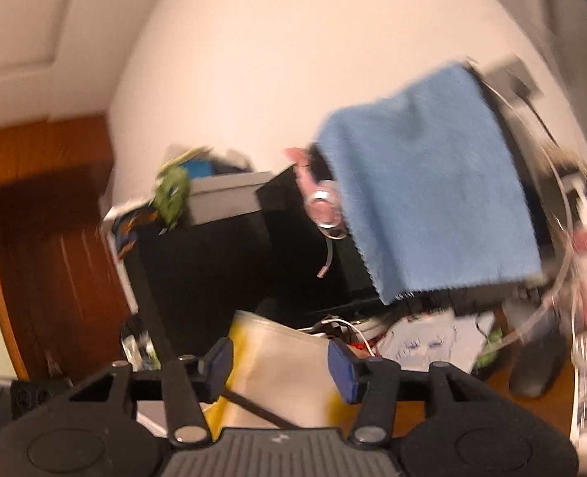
[request] quick q: the spot at pixel 399,281 farther from cam than the spot at pixel 167,83?
[reply] No
[request] does the camera sit more than 40 centimetres from the spot at pixel 259,98
[reply] Yes
[request] Does the gap between the lens and the spot at pixel 262,103 exceed 50 centimetres?
[reply] Yes
[request] Am I right that the spot at pixel 195,68 is closer to the camera than the spot at pixel 415,336, or not?
[reply] No
